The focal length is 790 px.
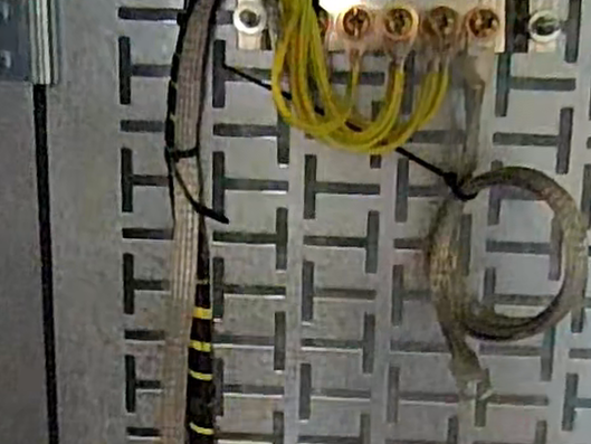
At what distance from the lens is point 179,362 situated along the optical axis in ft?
1.199

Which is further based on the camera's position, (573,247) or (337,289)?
(337,289)

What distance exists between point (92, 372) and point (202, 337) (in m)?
0.061

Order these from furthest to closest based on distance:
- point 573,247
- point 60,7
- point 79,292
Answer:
1. point 79,292
2. point 60,7
3. point 573,247

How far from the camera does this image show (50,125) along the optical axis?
0.363m

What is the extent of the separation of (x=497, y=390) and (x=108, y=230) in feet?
0.650

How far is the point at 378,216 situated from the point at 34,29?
174 mm

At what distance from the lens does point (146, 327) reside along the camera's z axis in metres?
0.384

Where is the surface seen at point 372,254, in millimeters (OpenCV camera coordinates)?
(36, 15, 367)

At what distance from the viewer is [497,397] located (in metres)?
0.378

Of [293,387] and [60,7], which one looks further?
[293,387]

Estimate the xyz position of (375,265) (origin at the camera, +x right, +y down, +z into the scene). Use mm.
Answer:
(37, 20, 368)

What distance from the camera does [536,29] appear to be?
0.338 m

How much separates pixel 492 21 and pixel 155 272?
0.190 m

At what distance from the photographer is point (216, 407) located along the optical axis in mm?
390

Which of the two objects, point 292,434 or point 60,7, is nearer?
point 60,7

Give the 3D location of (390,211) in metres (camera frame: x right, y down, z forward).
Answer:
(0.044, -0.005, 0.362)

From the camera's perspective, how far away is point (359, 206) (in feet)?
1.191

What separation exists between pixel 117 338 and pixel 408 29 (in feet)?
0.653

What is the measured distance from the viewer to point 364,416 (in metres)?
0.387

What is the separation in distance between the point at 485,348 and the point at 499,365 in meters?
0.011

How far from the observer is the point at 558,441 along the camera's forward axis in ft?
1.255

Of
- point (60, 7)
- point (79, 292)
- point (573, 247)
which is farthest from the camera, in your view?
point (79, 292)
